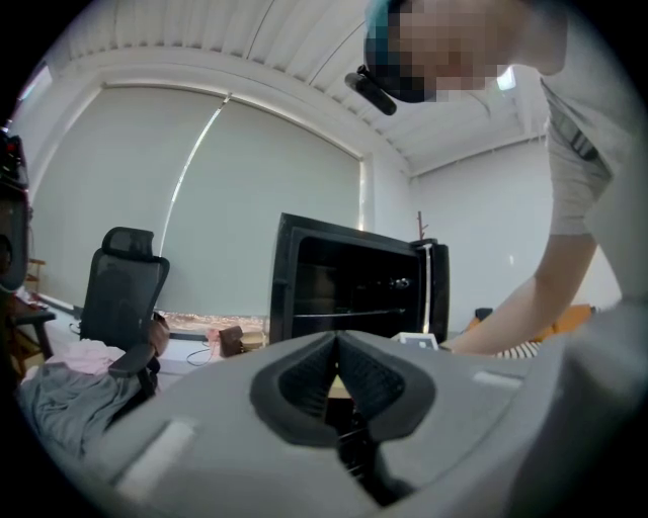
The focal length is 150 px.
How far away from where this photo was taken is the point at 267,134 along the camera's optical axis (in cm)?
111.7

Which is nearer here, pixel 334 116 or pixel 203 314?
pixel 203 314

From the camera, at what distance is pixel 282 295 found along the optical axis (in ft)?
0.700

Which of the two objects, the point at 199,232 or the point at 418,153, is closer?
the point at 199,232

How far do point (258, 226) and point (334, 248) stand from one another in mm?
961

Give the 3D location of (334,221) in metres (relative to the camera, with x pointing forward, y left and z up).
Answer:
(1.491, -0.052, 0.362)

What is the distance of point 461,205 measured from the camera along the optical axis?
5.245 ft

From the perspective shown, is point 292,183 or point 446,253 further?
point 292,183

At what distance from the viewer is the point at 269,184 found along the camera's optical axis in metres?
1.130

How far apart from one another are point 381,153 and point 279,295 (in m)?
2.265

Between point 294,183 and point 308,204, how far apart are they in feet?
0.753

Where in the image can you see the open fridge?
(355, 293)

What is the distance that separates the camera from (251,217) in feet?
3.423

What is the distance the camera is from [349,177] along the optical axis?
5.467 ft

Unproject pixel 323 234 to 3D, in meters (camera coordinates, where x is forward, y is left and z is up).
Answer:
(0.257, 0.010, 0.039)

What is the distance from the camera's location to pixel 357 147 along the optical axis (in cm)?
163.6

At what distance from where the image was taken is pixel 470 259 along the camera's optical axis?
4.836 feet

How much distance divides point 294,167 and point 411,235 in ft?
5.700
